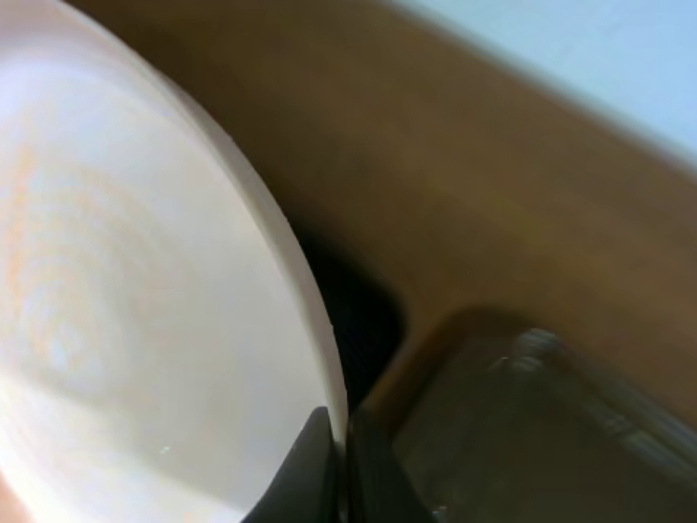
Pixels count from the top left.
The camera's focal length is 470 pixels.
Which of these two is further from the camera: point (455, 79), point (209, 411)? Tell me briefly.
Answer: Point (455, 79) is more distant.
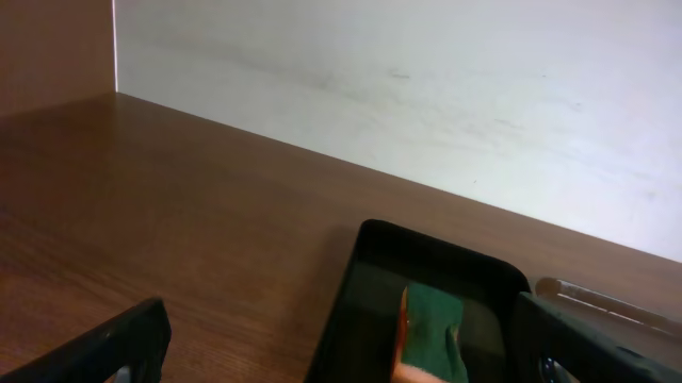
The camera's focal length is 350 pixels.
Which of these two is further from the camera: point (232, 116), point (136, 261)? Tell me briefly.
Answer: Point (232, 116) is more distant.
